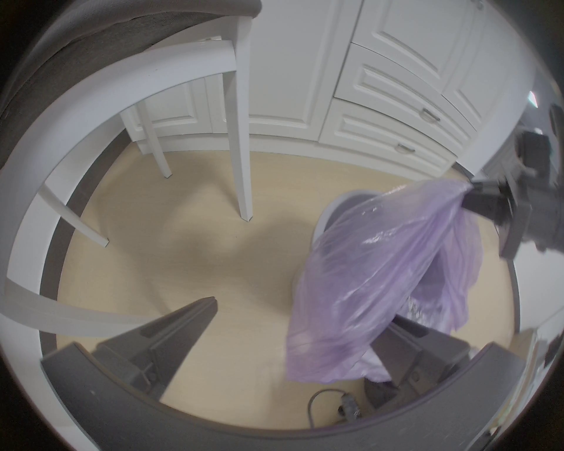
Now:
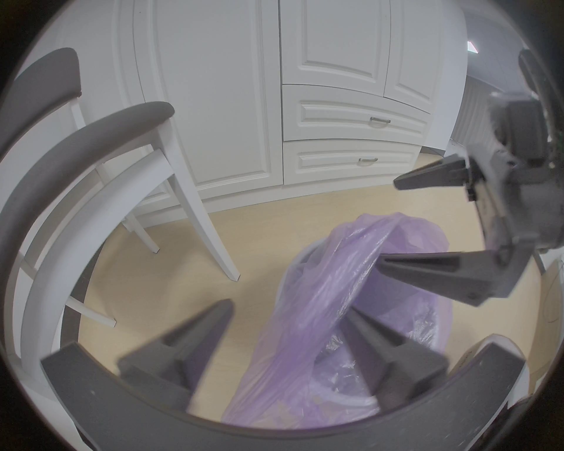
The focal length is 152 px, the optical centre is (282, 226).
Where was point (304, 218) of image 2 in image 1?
[329, 181]
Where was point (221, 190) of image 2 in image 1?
[253, 128]
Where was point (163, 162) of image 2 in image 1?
[230, 54]
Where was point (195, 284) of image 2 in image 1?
[203, 215]
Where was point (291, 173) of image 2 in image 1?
[329, 132]
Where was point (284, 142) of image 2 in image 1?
[333, 98]
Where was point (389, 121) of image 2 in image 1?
[438, 120]
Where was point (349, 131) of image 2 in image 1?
[399, 113]
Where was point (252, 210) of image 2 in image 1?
[278, 159]
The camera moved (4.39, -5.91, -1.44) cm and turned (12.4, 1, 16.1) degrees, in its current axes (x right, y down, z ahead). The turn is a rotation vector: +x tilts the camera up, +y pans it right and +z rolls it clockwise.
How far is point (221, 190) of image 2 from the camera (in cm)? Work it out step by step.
Same point in image 1: (253, 128)
Lens distortion: too large to triangulate
Estimated depth ≈ 55.3 cm
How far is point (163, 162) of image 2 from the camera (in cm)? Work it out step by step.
Same point in image 1: (230, 54)
Lens distortion: too large to triangulate
Estimated depth ≈ 15.2 cm
